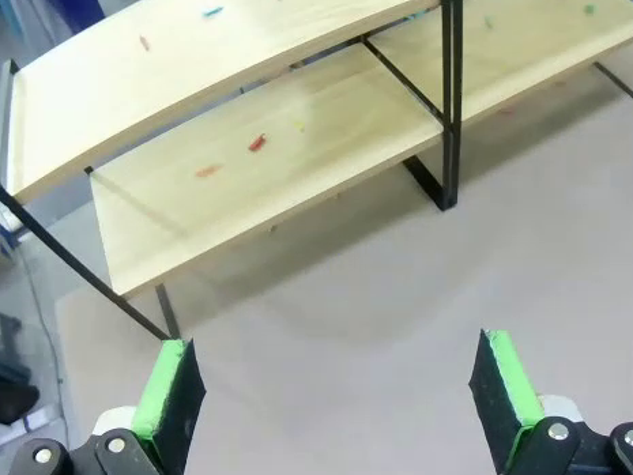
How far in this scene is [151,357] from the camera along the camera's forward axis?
628 millimetres

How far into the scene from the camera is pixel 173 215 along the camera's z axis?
53.4 centimetres

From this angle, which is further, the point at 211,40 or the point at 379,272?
the point at 379,272

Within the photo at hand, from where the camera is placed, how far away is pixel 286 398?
57.1cm

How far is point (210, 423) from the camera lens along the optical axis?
0.571 metres

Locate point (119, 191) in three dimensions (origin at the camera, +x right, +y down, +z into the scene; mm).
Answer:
(-242, -55, 571)

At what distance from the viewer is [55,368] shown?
5.147 feet

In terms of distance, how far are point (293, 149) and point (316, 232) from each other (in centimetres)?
15.8

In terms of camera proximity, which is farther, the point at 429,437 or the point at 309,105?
the point at 309,105

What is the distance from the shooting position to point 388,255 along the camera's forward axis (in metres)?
0.639

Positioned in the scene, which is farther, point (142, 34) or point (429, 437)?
point (429, 437)

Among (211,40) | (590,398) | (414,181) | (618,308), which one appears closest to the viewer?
(211,40)

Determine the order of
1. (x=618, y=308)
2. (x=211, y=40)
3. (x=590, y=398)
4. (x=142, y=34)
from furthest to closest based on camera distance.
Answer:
(x=618, y=308) → (x=590, y=398) → (x=142, y=34) → (x=211, y=40)

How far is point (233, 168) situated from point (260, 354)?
232 millimetres

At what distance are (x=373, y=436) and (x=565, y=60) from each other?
513 millimetres

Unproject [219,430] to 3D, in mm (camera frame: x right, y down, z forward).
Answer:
(-118, 236, 564)

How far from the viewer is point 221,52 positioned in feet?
1.235

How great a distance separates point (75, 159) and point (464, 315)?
46.0 cm

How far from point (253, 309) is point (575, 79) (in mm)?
636

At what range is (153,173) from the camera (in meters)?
0.576

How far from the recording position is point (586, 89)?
711 millimetres

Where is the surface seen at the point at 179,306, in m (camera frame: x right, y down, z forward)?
(-0.189, 0.096, 0.659)

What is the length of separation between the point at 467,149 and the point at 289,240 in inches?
11.53
